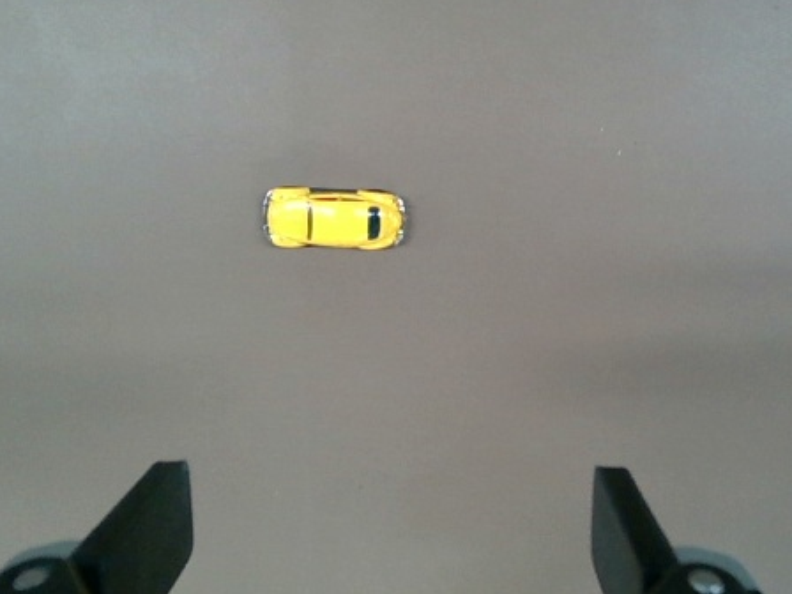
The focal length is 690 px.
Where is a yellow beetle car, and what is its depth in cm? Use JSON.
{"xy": [365, 220], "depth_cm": 52.3}
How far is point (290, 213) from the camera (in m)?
0.524
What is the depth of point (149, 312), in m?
0.567
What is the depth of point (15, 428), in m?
0.581
